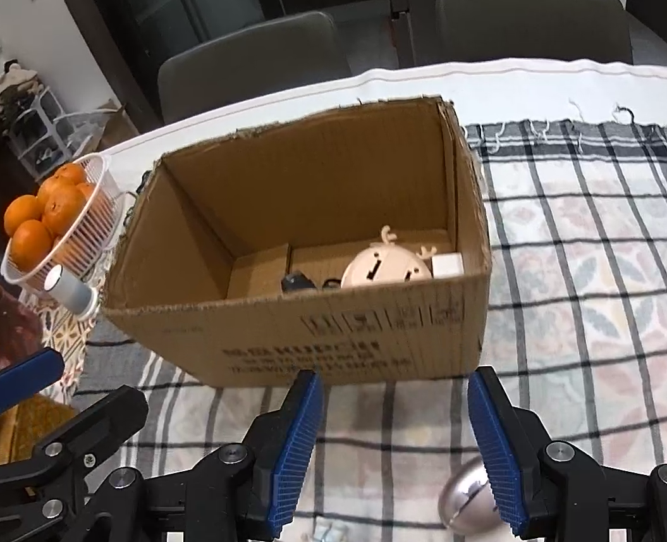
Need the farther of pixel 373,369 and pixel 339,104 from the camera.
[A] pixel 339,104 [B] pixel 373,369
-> A
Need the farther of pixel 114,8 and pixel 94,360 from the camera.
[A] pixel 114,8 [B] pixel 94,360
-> A
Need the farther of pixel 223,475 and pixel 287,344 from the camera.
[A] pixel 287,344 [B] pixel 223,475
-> A
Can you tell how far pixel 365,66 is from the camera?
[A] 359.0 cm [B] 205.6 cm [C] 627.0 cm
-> B
